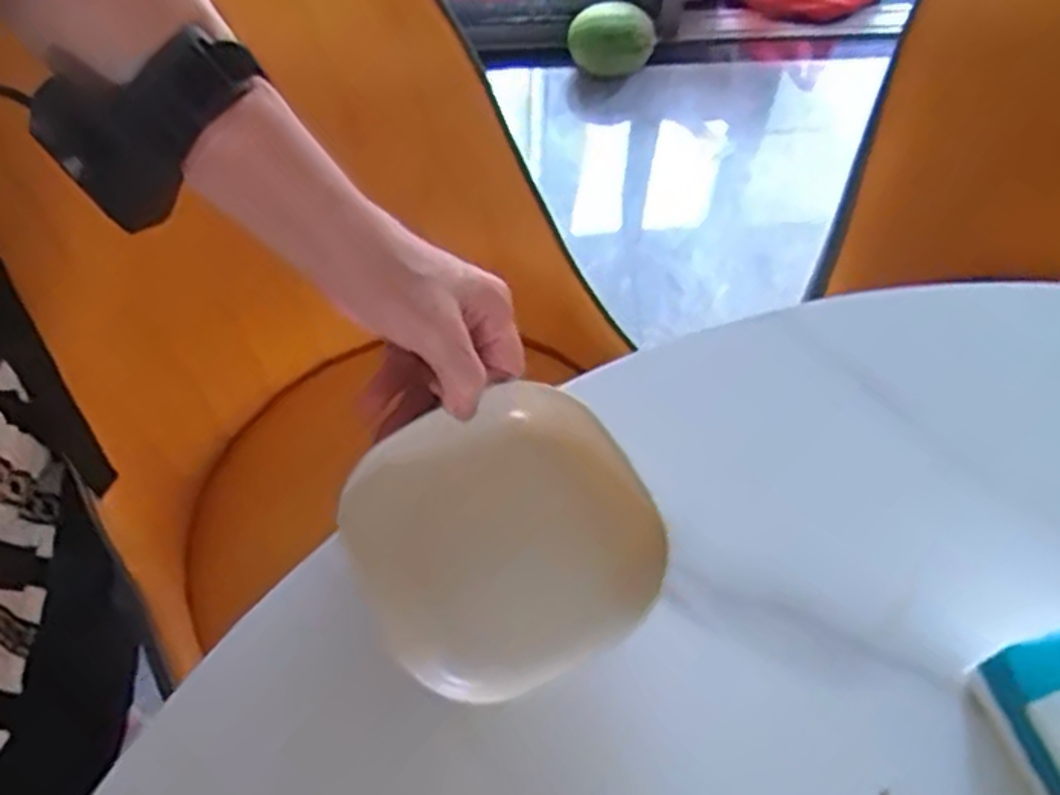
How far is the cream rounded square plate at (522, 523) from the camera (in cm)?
47.2
